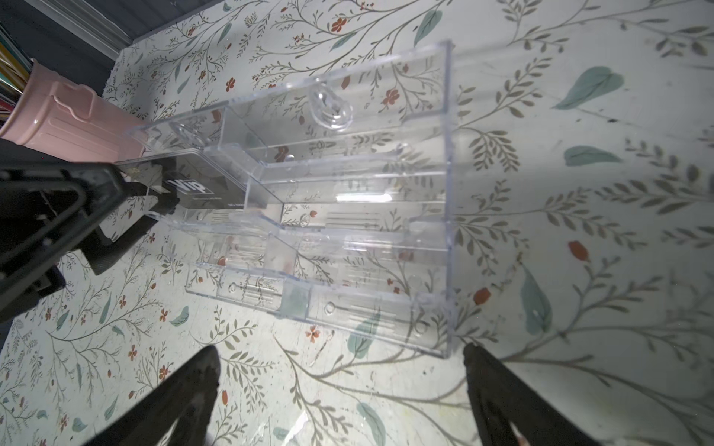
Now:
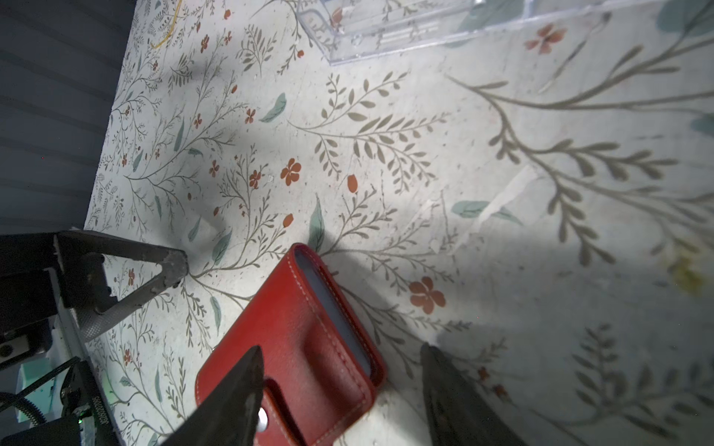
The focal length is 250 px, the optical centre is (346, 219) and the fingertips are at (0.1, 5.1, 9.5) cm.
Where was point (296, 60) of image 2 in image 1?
[197, 283]
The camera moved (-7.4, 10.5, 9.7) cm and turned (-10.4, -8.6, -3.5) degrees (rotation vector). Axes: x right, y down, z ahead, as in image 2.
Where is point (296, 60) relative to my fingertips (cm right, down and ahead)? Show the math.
Match in image 1: (197, 283)
Lens distortion: small, but non-square pixels can throw off triangulation
Depth: about 17.1 cm
Right of the camera: about -3.4 cm
Down from the camera: about -10.1 cm
Offset = (right, down, depth) - fingertips = (-3.4, -10.1, 17.1) - (0.1, 5.1, 9.5) = (-3.5, -15.2, 7.6) cm
Between the fingers? no
